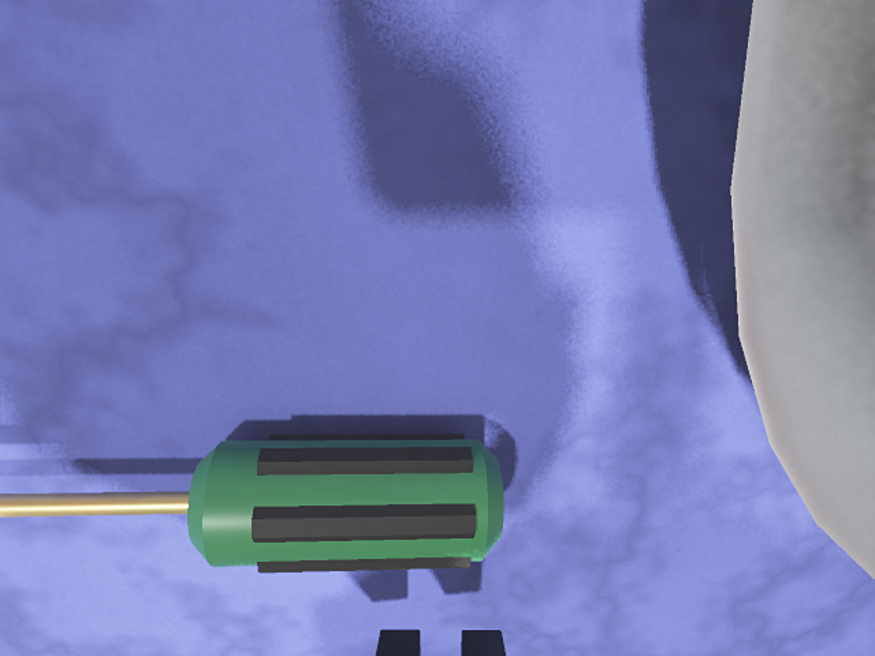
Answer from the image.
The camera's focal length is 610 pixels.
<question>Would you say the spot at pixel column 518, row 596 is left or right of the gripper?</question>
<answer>right</answer>
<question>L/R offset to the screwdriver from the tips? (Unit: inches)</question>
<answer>0.7 left</answer>
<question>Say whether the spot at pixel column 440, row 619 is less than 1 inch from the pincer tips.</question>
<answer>yes</answer>
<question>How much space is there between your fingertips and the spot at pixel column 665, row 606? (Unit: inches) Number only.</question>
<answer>2.0</answer>
